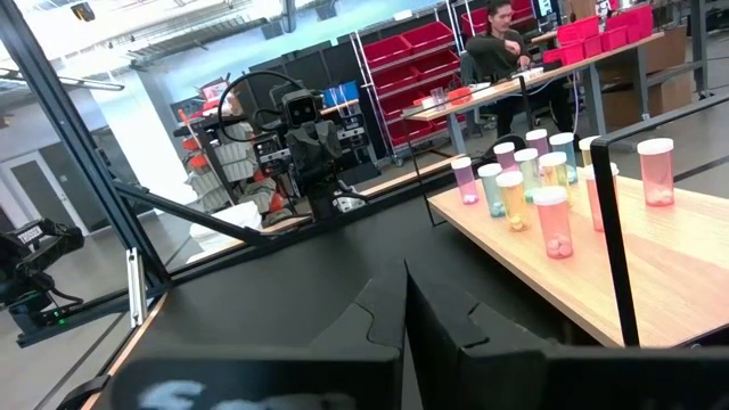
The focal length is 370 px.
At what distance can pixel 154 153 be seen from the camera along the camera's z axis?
4.39 metres

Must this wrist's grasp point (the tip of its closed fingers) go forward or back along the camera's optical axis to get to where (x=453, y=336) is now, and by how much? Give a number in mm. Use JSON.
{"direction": "back", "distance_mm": 47}

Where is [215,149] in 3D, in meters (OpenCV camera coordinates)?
(-1.072, -0.409, 2.617)

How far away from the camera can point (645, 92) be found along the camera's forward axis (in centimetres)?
301.0

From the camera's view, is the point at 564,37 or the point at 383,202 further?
the point at 564,37

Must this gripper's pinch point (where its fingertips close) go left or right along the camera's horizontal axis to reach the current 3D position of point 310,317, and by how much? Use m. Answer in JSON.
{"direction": "left", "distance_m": 0.081}

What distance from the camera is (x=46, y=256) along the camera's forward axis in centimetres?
67.6

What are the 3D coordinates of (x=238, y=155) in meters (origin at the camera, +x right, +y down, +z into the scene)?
(-0.927, -0.376, 2.674)

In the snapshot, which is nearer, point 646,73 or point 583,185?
point 583,185

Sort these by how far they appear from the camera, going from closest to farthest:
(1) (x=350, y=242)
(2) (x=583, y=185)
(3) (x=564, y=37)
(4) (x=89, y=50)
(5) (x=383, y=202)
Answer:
(2) (x=583, y=185), (1) (x=350, y=242), (5) (x=383, y=202), (3) (x=564, y=37), (4) (x=89, y=50)

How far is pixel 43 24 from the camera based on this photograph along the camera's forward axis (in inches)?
143.63

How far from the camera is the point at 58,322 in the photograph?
0.71m

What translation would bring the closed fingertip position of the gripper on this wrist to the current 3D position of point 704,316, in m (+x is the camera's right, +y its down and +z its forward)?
(0.205, 0.051, 0.123)

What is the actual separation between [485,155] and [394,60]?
3860 mm

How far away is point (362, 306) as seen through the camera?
72mm

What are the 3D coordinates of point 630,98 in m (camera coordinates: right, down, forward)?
(2.264, -0.930, 3.118)

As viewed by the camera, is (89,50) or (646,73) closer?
(646,73)

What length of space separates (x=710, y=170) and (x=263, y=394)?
9.694ft

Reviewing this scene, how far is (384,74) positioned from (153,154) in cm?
291.9

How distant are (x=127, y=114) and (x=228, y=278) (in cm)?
452.1

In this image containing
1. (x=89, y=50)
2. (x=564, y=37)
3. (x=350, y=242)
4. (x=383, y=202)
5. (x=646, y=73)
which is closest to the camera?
(x=350, y=242)

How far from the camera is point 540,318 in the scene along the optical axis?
33.3cm

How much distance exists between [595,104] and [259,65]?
11.650 feet

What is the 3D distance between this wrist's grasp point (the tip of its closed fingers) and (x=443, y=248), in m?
0.42

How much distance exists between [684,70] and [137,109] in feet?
17.80

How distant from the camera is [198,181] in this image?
264.1 cm

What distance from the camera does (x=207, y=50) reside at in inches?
169.40
